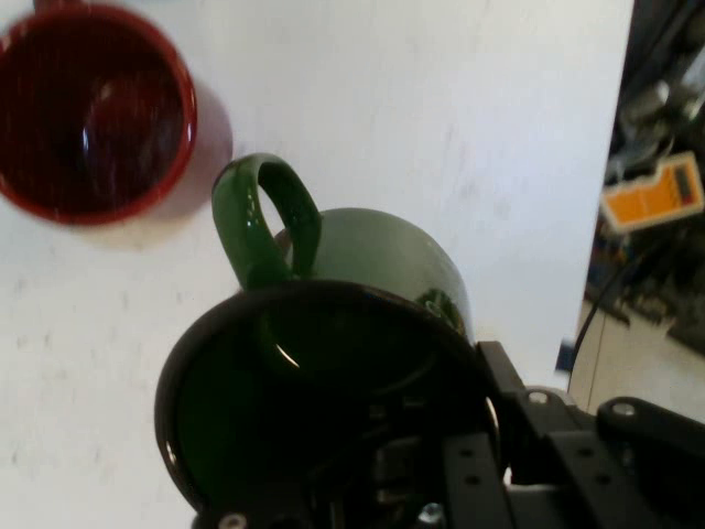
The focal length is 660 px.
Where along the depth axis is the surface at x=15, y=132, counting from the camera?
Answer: From the lens, the surface at x=15, y=132 is about 31.7 centimeters away.
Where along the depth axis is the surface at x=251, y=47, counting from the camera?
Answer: From the lens, the surface at x=251, y=47 is about 36.5 centimeters away.
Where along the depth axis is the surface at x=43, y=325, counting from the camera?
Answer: From the lens, the surface at x=43, y=325 is about 38.1 centimeters away.
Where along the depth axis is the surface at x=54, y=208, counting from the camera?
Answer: From the lens, the surface at x=54, y=208 is about 30.6 centimeters away.
